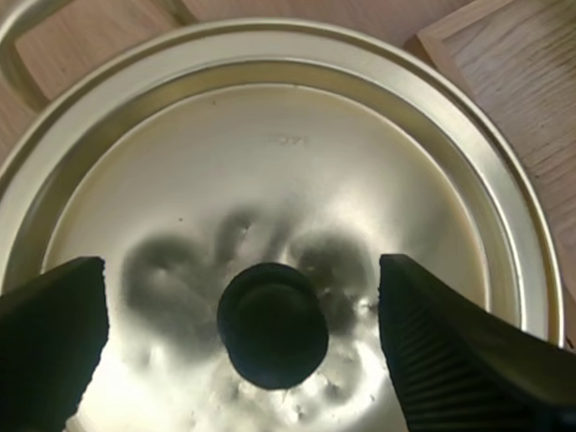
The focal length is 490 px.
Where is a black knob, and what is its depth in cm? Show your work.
Pixel: (273, 325)
Endpoints: (248, 269), (297, 384)
Span in pixels = sqrt((297 - 248)^2 + (384 - 269)^2) = 125 px
Actual span ≈ 3.0 cm
Distance = focal length * actual span / span in pixels = 490 * 3.0 / 125 = 11.8 cm
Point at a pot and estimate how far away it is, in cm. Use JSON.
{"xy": [233, 145], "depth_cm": 14.4}
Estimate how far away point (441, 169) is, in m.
0.149
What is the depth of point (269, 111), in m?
0.147
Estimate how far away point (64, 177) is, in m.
0.137
